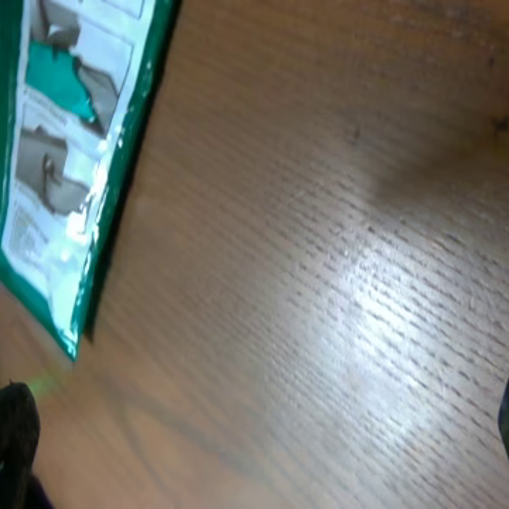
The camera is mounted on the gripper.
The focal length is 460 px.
move to the package near column 58, row 57 in tool frame	0.080 m left, 0.067 m up, 0.122 m forward
